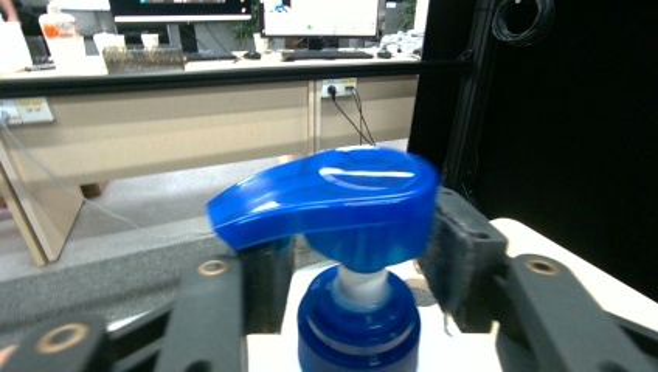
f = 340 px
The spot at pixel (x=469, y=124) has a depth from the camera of 1.3 m.
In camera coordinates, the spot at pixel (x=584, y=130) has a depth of 1.0 m.
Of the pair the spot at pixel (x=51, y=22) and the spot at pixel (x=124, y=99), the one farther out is the spot at pixel (x=124, y=99).
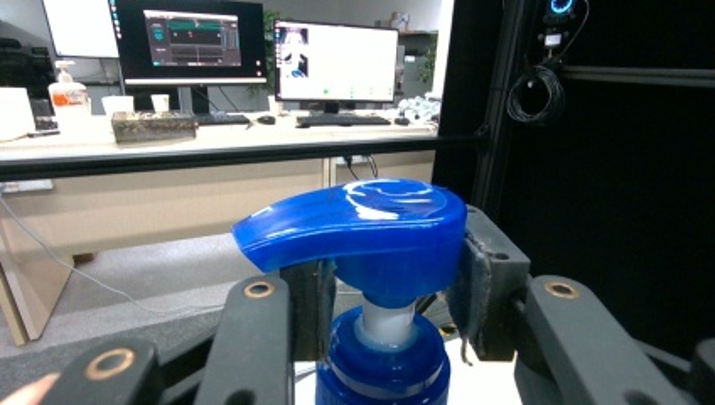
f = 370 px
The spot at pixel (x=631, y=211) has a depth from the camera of 1.0 m.
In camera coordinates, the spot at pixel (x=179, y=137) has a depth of 1.3 m.
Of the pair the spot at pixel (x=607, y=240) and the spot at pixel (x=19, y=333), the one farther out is the spot at pixel (x=19, y=333).
